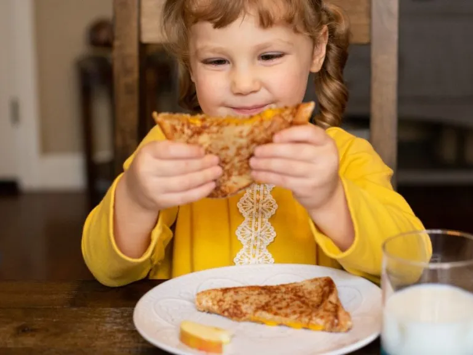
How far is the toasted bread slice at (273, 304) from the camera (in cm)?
76.0
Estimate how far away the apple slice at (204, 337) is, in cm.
68.0
